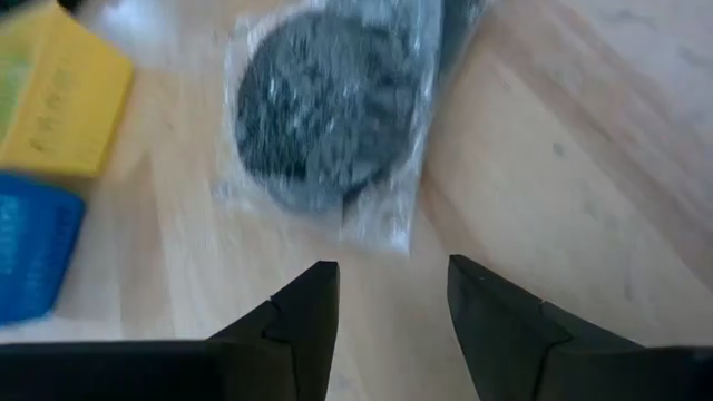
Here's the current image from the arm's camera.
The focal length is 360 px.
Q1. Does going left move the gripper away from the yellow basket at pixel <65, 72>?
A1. no

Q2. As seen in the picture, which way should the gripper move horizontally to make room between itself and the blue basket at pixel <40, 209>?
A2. right

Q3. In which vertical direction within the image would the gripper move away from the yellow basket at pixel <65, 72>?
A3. down

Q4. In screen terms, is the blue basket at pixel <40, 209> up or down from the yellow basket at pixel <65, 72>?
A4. down

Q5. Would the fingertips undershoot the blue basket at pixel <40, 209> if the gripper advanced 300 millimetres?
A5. no

